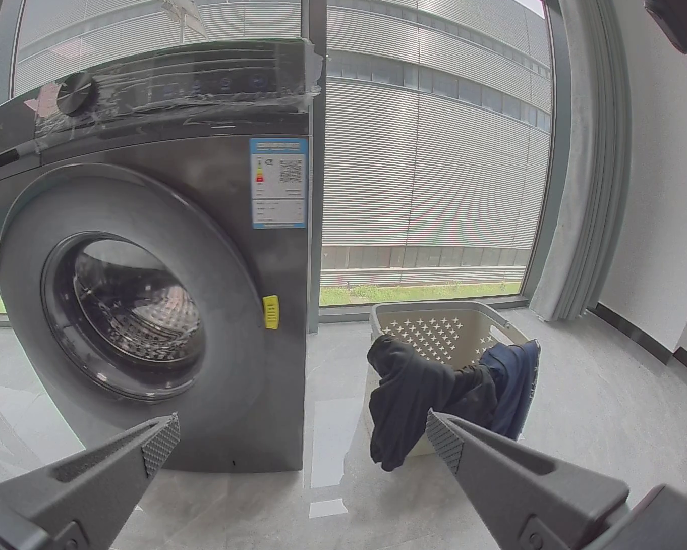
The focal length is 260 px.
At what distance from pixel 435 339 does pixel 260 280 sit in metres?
0.62

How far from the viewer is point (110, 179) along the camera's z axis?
21.5 centimetres

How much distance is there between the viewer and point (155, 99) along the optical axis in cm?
21.8

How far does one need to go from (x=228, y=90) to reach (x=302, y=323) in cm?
32.1

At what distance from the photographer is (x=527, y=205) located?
1444 mm

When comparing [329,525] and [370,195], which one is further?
[370,195]

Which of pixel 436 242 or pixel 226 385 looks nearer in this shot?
pixel 226 385

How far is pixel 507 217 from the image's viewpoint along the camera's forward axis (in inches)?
56.36

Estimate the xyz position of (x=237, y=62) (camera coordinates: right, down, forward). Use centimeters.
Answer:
(-10.9, -24.4, 23.4)

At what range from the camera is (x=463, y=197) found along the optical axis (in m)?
1.30

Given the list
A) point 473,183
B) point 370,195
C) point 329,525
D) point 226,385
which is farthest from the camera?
point 473,183

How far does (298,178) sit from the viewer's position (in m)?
0.30

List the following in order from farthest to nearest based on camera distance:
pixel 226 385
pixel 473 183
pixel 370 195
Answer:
1. pixel 473 183
2. pixel 370 195
3. pixel 226 385

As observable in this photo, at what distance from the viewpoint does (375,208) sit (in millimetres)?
1197

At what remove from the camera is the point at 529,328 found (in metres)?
1.35

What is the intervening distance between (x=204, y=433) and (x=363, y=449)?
1.435 feet

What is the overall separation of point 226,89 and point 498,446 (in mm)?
358

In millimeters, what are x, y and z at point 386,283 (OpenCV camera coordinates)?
(220, 45, 1363)

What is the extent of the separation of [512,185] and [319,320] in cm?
131.1

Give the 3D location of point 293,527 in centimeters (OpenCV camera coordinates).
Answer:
(-8.5, 55.1, 42.0)

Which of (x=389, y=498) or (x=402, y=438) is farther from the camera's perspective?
(x=389, y=498)

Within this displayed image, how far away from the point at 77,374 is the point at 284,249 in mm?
470

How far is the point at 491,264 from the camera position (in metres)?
1.52
